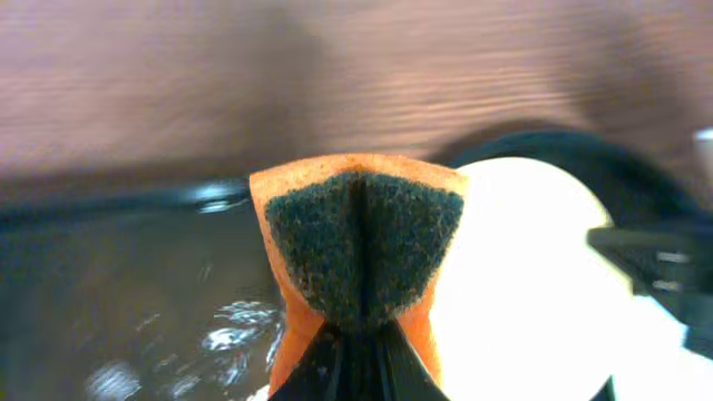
the orange sponge at (359,241) camera distance:
85 mm
nearer item, the point at (546,174) vs the point at (644,104):
the point at (546,174)
depth gap the point at (396,19) vs the point at (146,49):
45 mm
the point at (635,372) depth:
277 mm
the point at (193,384) camera range:
218 mm
the point at (628,91) depth:
328 mm
